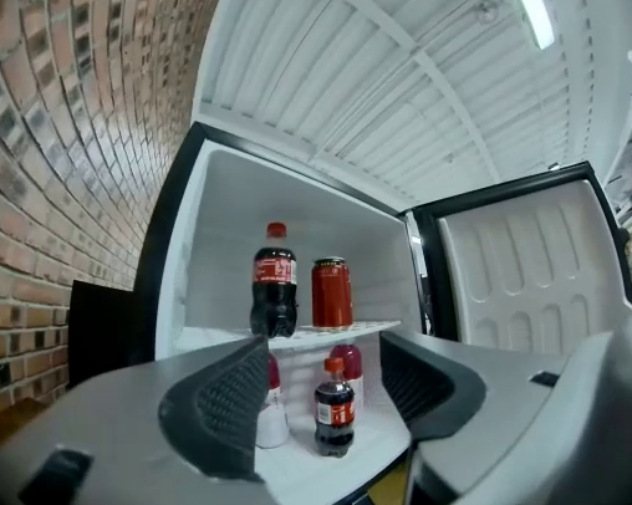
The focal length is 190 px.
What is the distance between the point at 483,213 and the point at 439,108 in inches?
77.80

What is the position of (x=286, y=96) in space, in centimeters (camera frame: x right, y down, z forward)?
(-26.1, -136.4, 133.3)

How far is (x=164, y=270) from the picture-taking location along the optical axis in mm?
119

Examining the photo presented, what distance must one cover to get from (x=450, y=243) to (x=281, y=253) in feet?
0.927

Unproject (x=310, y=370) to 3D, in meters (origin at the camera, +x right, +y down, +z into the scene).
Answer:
(-0.013, 0.256, 0.373)

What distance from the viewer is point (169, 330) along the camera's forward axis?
0.377 feet

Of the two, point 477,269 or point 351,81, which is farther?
point 351,81

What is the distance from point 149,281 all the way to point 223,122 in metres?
1.898

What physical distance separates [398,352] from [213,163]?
231 mm

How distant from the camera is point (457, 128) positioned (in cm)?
155.5

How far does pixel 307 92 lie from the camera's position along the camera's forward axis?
1306mm

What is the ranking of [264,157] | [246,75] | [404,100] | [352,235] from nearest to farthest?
[264,157] < [352,235] < [246,75] < [404,100]

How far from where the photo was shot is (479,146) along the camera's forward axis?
1.654m

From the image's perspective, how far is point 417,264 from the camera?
0.336 m

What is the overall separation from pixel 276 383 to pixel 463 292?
34.3 centimetres

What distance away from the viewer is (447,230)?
29.2 centimetres

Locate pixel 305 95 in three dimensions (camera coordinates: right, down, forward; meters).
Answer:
(-0.096, -1.368, 1.329)

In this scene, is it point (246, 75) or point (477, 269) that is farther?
point (246, 75)

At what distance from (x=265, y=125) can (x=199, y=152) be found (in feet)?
6.254

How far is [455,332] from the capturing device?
25.4 centimetres

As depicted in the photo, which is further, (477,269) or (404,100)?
(404,100)

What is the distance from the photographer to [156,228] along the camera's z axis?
0.394ft

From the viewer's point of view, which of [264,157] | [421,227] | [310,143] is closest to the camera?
[264,157]
